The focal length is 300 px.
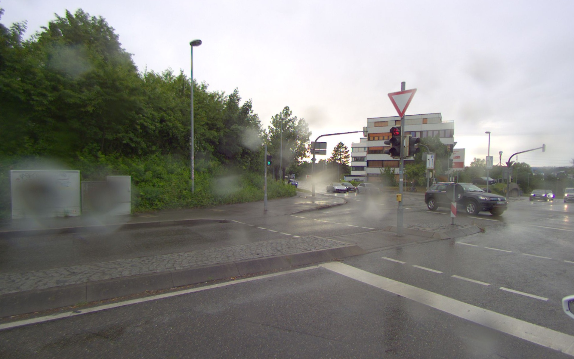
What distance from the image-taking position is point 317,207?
1672 cm

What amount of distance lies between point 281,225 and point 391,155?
412cm

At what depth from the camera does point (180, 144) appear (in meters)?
19.9

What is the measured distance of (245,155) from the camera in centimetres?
2620

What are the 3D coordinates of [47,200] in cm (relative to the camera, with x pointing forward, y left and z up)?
(1008, 809, -67)

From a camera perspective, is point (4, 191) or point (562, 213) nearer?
point (4, 191)

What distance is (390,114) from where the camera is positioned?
333 inches

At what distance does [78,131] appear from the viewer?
15422 mm

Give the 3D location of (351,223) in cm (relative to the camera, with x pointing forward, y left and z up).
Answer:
(1074, -236, -153)

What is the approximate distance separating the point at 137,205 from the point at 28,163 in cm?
403

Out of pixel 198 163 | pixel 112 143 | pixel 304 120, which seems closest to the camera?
pixel 112 143

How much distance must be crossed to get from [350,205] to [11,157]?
1638 cm

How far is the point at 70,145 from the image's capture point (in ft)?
45.0

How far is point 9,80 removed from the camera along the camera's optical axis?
37.3ft

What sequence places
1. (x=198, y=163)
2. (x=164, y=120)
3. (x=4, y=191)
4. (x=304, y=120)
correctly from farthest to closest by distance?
1. (x=304, y=120)
2. (x=198, y=163)
3. (x=164, y=120)
4. (x=4, y=191)

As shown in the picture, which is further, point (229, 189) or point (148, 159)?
point (229, 189)

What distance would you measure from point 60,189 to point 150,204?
10.9 feet

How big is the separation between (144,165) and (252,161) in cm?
1397

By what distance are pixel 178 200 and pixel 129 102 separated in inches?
205

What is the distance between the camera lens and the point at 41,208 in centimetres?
1001

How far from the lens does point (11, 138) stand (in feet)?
39.9

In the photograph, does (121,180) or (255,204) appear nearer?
(121,180)

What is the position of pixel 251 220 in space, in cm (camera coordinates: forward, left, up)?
(1098, 133, -147)
